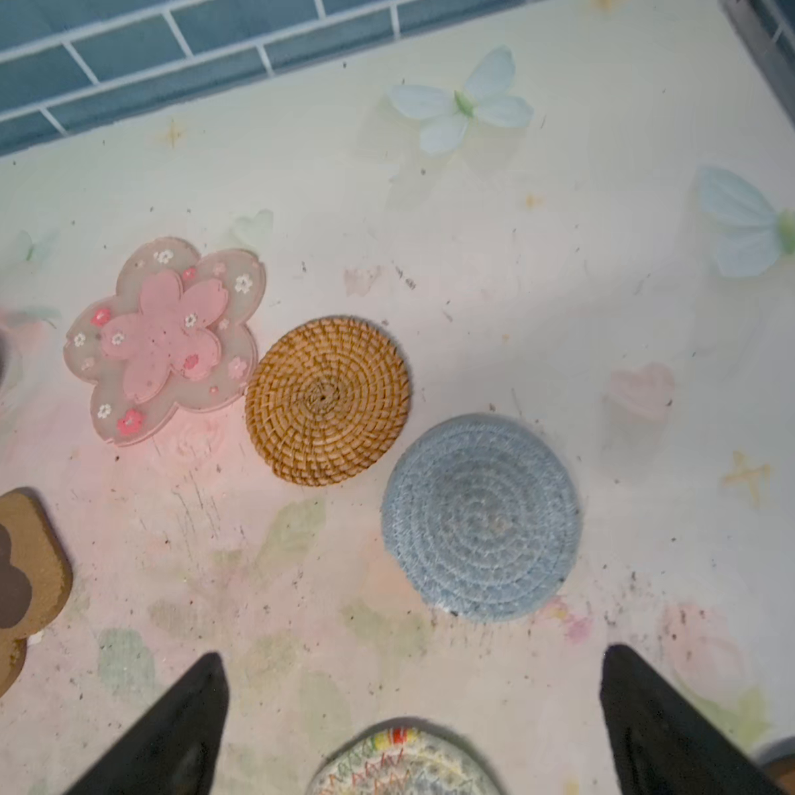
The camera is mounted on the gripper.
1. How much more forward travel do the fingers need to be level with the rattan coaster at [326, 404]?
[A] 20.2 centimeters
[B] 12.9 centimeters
A
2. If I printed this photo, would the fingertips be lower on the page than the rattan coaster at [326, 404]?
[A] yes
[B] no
A
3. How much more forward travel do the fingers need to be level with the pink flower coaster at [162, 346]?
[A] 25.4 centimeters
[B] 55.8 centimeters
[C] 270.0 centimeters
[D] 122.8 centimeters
A
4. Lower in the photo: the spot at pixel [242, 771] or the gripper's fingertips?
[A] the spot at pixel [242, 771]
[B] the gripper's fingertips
A
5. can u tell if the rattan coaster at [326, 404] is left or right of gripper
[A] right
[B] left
B
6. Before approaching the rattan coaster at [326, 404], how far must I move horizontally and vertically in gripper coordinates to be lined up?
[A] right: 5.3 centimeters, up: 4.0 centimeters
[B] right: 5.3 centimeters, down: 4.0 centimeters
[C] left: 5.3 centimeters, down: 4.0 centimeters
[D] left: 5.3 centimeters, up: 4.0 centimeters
C
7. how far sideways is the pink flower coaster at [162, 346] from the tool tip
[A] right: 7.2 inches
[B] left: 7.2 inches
B
